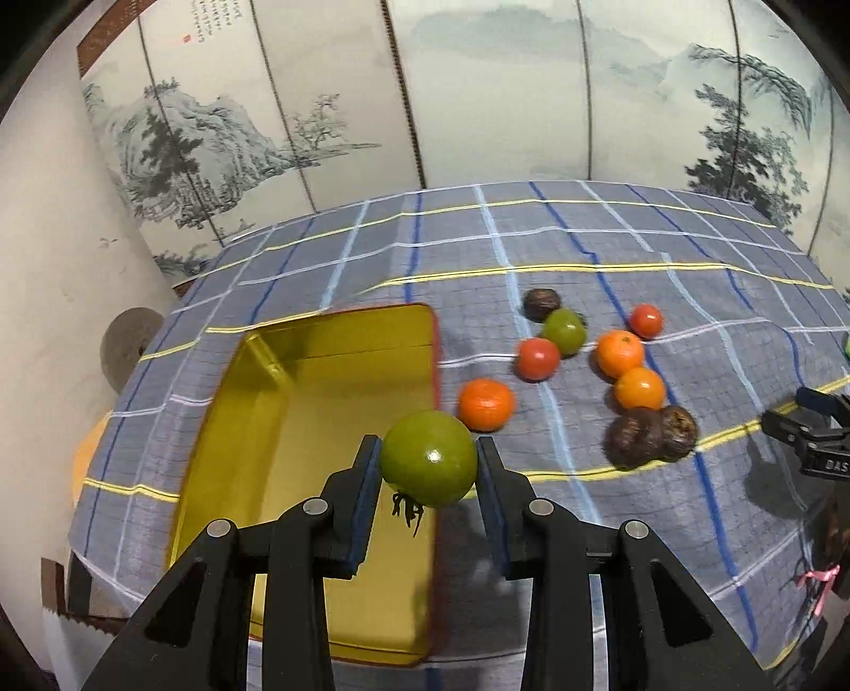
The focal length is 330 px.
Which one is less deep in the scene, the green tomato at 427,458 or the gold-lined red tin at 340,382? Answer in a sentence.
In this photo, of the green tomato at 427,458 and the gold-lined red tin at 340,382, the one closer to the camera is the green tomato.

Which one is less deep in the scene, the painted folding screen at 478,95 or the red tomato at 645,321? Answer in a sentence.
In this photo, of the painted folding screen at 478,95 and the red tomato at 645,321, the one closer to the camera is the red tomato.

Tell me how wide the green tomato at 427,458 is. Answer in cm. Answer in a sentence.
Edge to edge, the green tomato at 427,458 spans 3.4 centimeters.

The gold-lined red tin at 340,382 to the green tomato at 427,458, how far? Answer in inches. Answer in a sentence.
Measured point to point, the gold-lined red tin at 340,382 and the green tomato at 427,458 are 7.3 inches apart.

